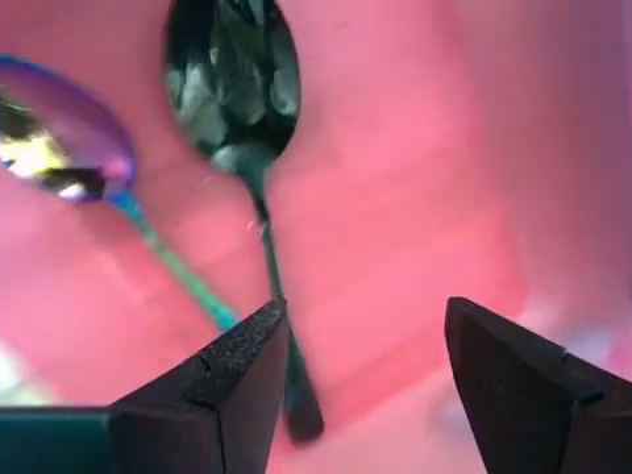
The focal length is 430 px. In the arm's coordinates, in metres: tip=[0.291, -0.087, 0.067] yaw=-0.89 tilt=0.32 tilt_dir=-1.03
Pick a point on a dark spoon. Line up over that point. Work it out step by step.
Dark spoon: pixel (241, 120)
Where the gripper would land: (298, 221)
Gap right in the picture ≈ -0.022 m
Gap up in the picture ≈ 0.043 m
Picture right, in the arm's axes = (cos(yaw), sin(yaw)) = (cos(-0.89), sin(-0.89)) = (0.629, -0.777)
Picture up, in the arm's axes = (-sin(yaw), cos(yaw)) = (0.777, 0.629)
Move = gap right × picture right + gap up × picture up = -0.022 × (0.629, -0.777) + 0.043 × (0.777, 0.629) = (0.020, 0.044) m
New position = tip + move = (0.291, -0.087) + (0.020, 0.044) = (0.311, -0.043) m
Distance to move = √(0.020² + 0.044²) = 0.048 m
Lined up to begin with (within 0.02 m)? 0.048 ≥ 0.02, so no
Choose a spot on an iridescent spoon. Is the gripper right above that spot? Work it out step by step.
Iridescent spoon: pixel (44, 125)
Where the gripper would land: (298, 221)
Gap right in the picture ≈ -0.077 m
Gap up in the picture ≈ 0.045 m
Picture right, in the arm's axes = (cos(yaw), sin(yaw)) = (cos(-0.89), sin(-0.89)) = (0.629, -0.777)
Picture up, in the arm's axes = (-sin(yaw), cos(yaw)) = (0.777, 0.629)
Move = gap right × picture right + gap up × picture up = -0.077 × (0.629, -0.777) + 0.045 × (0.777, 0.629) = (-0.013, 0.088) m
New position = tip + move = (0.291, -0.087) + (-0.013, 0.088) = (0.278, 0.001) m
Distance to move = √((-0.013)² + 0.088²) = 0.089 m
Lined up (within 0.02 m)? 0.089 ≥ 0.02, so no
